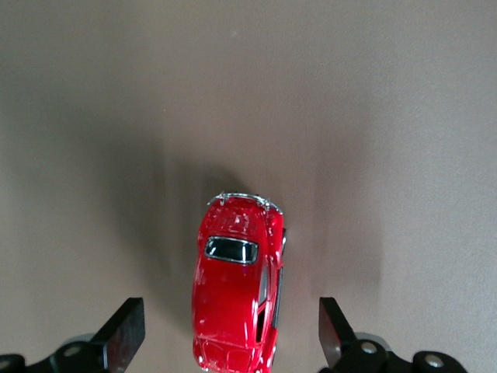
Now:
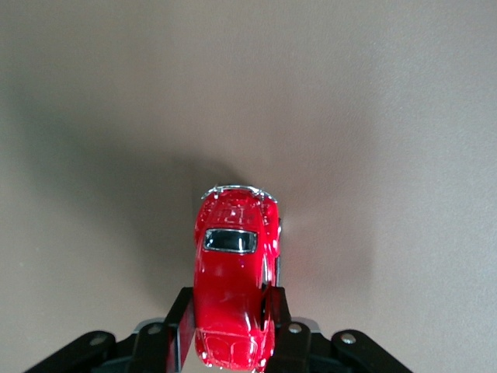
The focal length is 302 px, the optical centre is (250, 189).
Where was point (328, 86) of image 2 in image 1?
[358, 289]
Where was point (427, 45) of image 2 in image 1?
[449, 270]
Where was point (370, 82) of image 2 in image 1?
[397, 291]
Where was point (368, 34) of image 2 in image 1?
[396, 253]
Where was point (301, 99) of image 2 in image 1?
[333, 295]
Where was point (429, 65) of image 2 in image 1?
[451, 286]
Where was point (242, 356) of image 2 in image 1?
moved
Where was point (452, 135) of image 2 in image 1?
[471, 346]
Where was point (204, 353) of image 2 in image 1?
moved
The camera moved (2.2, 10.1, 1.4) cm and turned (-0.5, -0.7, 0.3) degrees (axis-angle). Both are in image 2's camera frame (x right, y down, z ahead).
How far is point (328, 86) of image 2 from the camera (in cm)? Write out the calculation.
Match in image 1: (358, 289)
Lens distortion: small
With the camera's turn undone = (358, 289) rotated by (0.5, 0.7, -0.3) degrees = (362, 286)
Parallax in y = 286 - 86 = 200 px
Pixels from centre = 286 - 189 = 97 px
Depth = (focal length * move down - pixels from centre * move ahead) / parallax = (302 * 10.1 - 97 * 1.4) / 200 = (3050.2 - 135.8) / 200 = 2914.4 / 200 = 14.6 cm
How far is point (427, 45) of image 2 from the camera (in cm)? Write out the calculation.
Match in image 1: (449, 270)
Lens distortion: small
With the camera's turn undone = (449, 270) rotated by (0.5, 0.7, -0.3) degrees = (454, 267)
Parallax in y = 267 - 45 = 222 px
Pixels from centre = 267 - 189 = 78 px
Depth = (focal length * move down - pixels from centre * move ahead) / parallax = (302 * 10.1 - 78 * 1.4) / 222 = (3050.2 - 109.2) / 222 = 2941 / 222 = 13.2 cm
